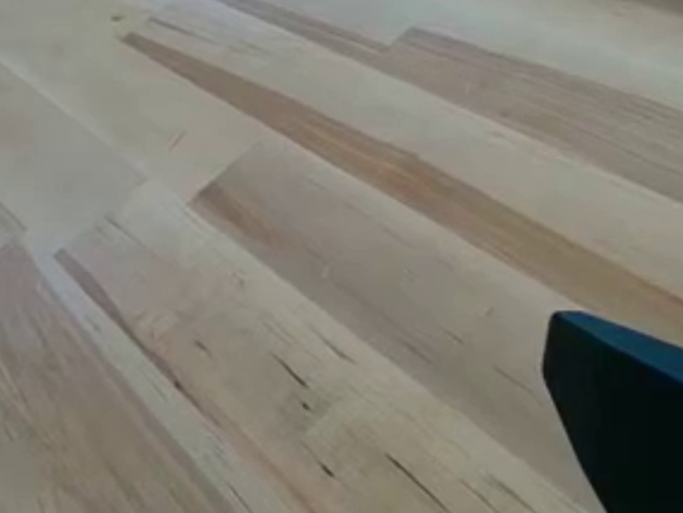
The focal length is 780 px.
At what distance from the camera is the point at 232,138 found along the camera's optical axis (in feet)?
0.955

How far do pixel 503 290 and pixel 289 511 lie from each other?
8.4cm

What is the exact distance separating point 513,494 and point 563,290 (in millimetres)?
59

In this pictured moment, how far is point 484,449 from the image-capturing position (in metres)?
0.202

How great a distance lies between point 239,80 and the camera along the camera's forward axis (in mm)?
312

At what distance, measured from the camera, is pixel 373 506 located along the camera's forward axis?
0.198 metres

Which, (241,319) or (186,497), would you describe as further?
(241,319)

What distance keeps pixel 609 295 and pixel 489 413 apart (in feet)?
0.153

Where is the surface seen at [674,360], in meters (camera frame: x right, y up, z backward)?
(0.037, -0.012, -0.099)

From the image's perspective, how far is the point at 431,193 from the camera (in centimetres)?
25.6

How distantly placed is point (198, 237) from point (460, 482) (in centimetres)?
11.7

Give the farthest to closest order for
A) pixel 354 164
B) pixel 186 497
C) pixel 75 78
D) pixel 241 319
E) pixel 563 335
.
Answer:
1. pixel 75 78
2. pixel 354 164
3. pixel 241 319
4. pixel 186 497
5. pixel 563 335

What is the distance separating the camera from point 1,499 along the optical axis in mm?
215

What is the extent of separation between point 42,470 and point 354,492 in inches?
3.56

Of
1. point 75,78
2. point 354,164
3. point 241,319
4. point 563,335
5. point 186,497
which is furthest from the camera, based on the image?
point 75,78

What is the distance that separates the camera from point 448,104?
0.918 ft

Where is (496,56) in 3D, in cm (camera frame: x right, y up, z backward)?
(5.4, 7.2, -29.0)

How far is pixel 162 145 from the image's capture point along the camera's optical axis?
0.976 ft

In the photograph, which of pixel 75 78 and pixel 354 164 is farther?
pixel 75 78

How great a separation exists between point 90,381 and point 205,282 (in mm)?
48

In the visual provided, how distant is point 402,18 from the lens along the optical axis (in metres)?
0.316

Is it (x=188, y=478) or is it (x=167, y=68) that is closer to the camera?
(x=188, y=478)

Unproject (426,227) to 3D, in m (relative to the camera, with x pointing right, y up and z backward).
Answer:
(0.025, 0.009, -0.248)
